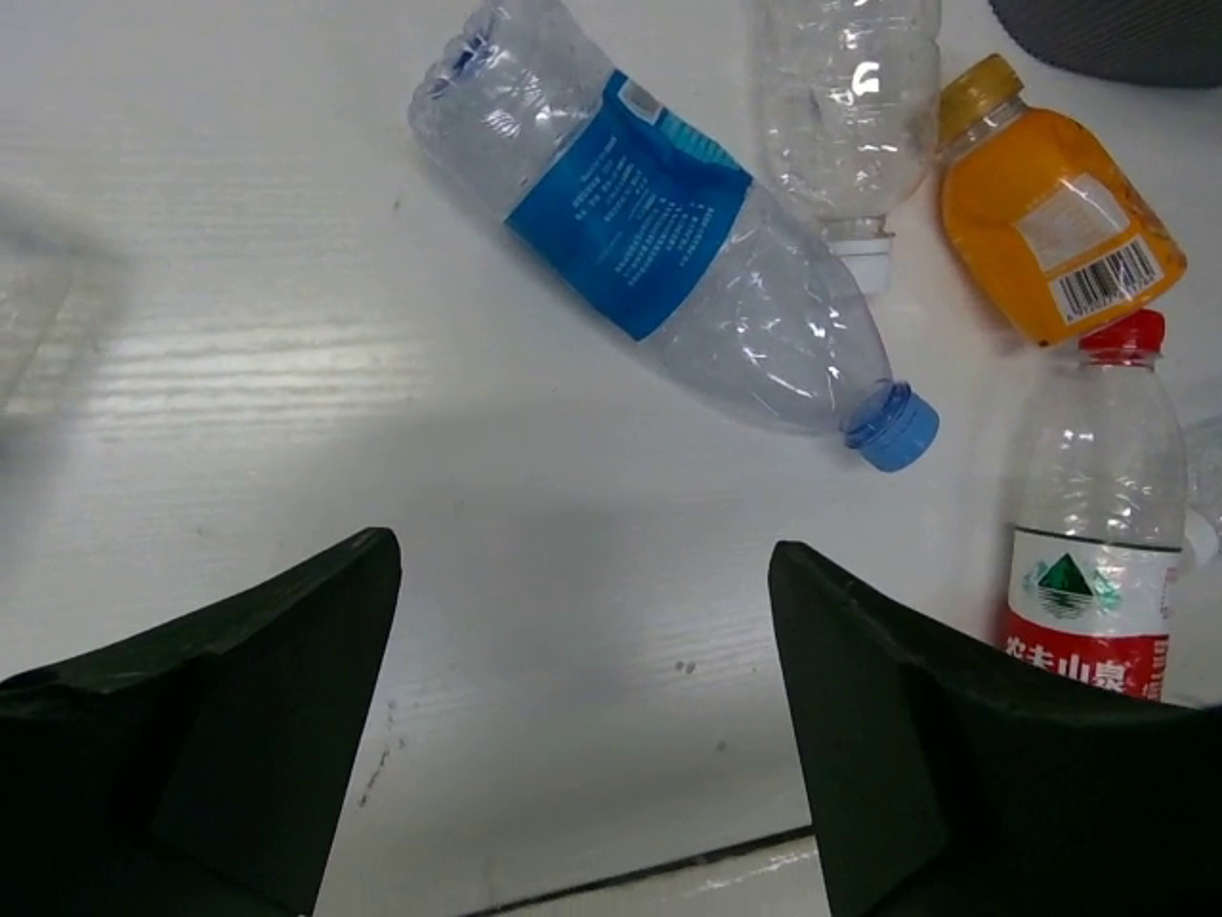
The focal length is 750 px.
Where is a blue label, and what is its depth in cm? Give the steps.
Pixel: (634, 211)
Opposite edges: (562, 157), (708, 265)
Size in the image = √((708 − 562)² + (265 − 157)²) = 182 px
Actual size ≈ 5.8 cm
Distance = focal length × actual size ÷ size in the image = 750 × 5.8 ÷ 182 = 23.9 cm
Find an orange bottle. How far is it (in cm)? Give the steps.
Pixel: (1051, 228)
Opposite edges: (944, 90), (1119, 317)
Size in the image = √((1119 − 944)² + (317 − 90)²) = 287 px
Actual size ≈ 11.4 cm
Distance = focal length × actual size ÷ size in the image = 750 × 11.4 ÷ 287 = 29.8 cm
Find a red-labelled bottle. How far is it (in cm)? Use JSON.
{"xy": [1100, 497], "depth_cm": 31.2}
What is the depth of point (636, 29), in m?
0.288
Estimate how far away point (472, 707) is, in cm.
28.5
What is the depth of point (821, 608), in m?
0.112
